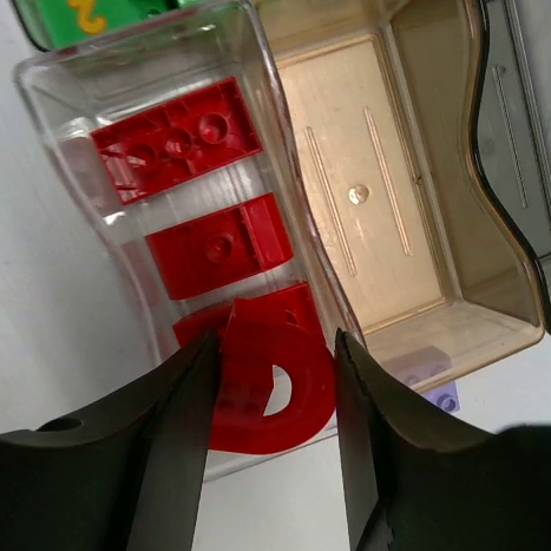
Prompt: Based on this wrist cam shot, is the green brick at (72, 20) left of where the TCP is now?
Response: yes

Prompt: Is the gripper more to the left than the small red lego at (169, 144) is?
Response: no

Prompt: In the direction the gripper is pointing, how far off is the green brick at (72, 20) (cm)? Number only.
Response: 10.4

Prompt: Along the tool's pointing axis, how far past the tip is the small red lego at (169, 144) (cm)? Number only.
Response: 8.7

